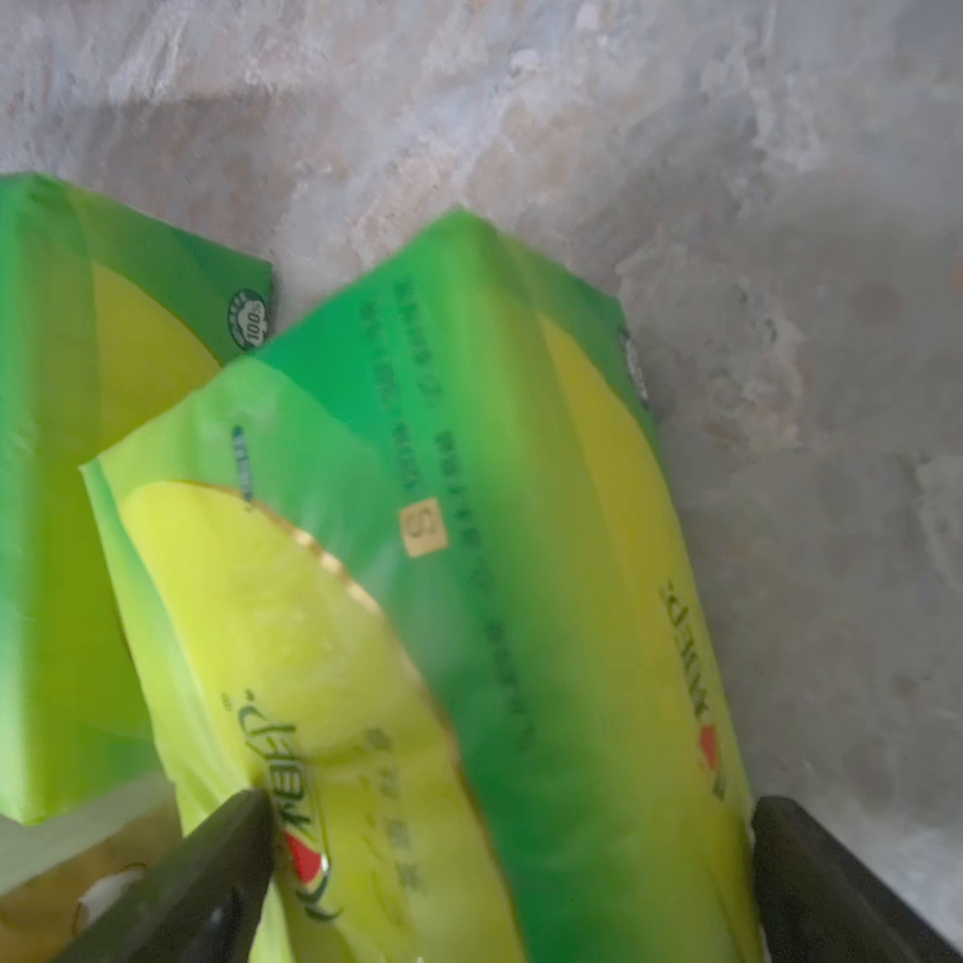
**Question:** What move in the plane perpendicular to the gripper's axis makes the tool tip face the straight green pack at (5, 315) head-on (cm)? Roughly is fine. Number only. Count right and up as positive.
**Answer:** (-10, 7)

**Question:** Estimate how far from the lens the straight green pack at (5, 315) is. Measure in cm. Roughly is fine. Number only.
**Answer:** 11

